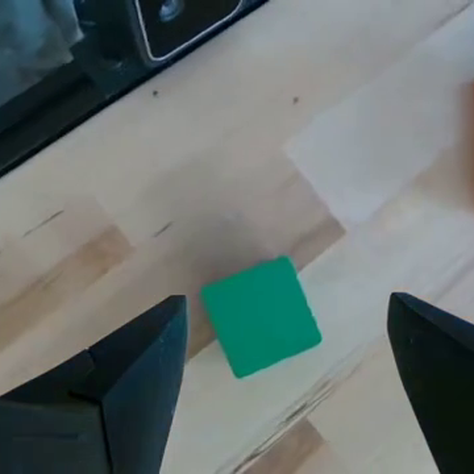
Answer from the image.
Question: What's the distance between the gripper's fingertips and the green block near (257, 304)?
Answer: 2.5cm

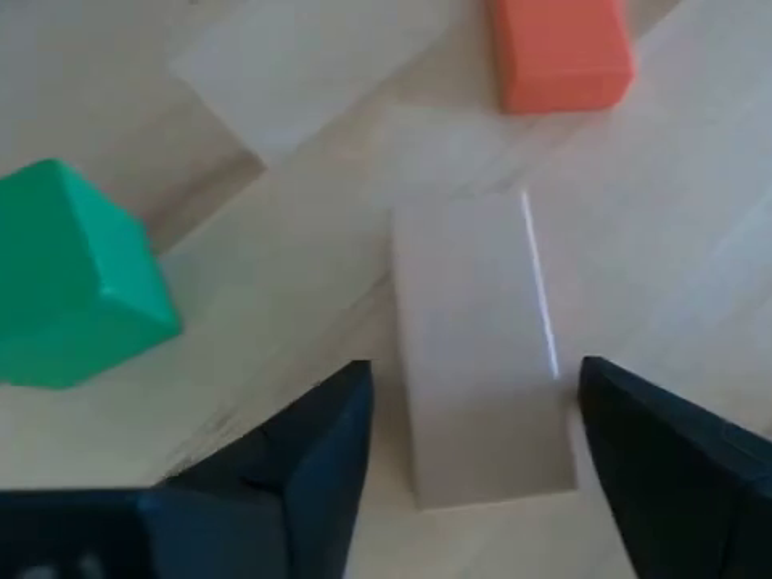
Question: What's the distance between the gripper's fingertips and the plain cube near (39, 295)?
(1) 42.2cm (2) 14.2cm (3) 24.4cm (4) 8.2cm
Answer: (4) 8.2cm

